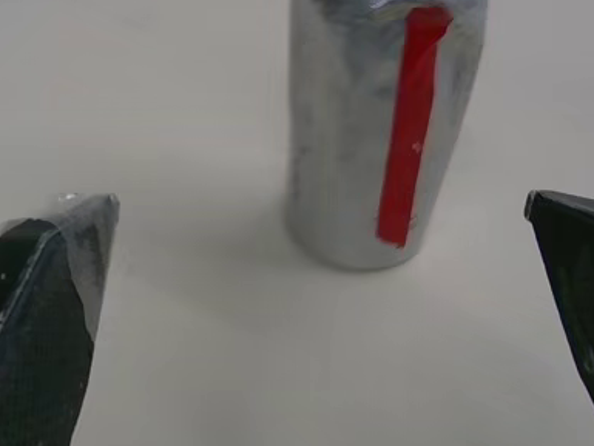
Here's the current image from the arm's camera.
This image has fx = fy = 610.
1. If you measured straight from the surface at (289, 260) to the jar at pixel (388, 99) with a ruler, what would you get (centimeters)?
about 7cm
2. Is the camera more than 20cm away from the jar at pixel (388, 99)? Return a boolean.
false
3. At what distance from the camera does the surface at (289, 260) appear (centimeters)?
about 20cm
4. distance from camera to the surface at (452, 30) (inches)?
about 6in
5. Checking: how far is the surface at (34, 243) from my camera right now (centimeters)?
about 7cm
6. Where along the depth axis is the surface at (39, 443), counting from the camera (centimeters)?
about 7cm
